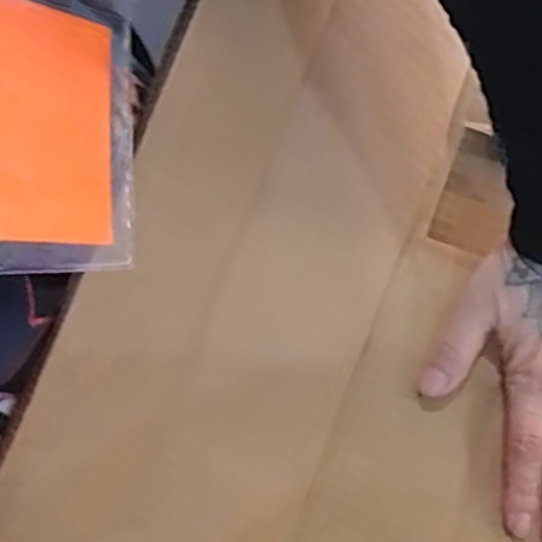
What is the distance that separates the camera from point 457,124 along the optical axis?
1.405 ft

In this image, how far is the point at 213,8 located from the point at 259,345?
0.519 ft

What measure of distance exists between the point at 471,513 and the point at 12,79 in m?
0.331

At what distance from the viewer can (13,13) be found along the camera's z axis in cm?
22.4

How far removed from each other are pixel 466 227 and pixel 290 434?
0.163m

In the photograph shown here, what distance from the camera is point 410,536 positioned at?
1.363ft

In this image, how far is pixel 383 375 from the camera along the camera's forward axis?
0.417 metres

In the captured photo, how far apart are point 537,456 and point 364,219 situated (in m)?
0.155

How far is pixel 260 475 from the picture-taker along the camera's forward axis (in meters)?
0.384

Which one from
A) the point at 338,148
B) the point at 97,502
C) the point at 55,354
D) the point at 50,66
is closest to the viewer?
the point at 50,66

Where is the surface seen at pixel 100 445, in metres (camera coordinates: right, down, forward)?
(-0.073, 0.074, 0.316)

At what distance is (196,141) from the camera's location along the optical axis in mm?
314

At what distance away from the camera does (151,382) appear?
326 mm

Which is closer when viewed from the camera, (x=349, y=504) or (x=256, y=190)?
(x=256, y=190)

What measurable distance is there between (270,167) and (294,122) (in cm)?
2.6

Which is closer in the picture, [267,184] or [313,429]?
[267,184]

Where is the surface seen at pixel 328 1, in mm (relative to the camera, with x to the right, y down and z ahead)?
(28, -131, 353)

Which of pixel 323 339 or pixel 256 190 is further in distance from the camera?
pixel 323 339

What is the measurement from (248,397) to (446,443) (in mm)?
124

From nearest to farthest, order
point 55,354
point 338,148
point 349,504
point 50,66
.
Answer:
point 50,66 < point 55,354 < point 338,148 < point 349,504

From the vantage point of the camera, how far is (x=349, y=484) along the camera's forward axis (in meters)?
0.415

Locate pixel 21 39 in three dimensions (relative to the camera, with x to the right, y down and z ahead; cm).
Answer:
(-7.8, -7.3, 22.8)

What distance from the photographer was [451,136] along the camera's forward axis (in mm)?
430
